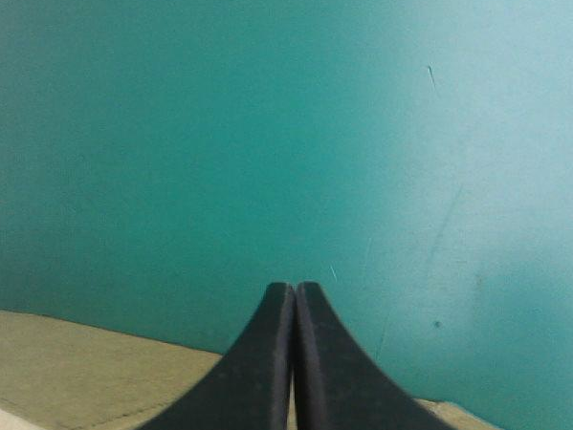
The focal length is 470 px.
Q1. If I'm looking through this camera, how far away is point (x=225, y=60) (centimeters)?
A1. 40.5cm

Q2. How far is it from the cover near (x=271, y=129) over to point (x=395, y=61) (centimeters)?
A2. 10.7cm

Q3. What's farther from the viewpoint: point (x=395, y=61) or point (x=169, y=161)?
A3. point (x=169, y=161)

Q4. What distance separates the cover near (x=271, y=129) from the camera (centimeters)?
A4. 37.5cm

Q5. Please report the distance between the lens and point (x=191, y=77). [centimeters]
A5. 41.1cm

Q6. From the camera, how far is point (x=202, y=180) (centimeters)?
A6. 39.8cm

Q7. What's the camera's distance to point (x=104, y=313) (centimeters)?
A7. 42.8cm

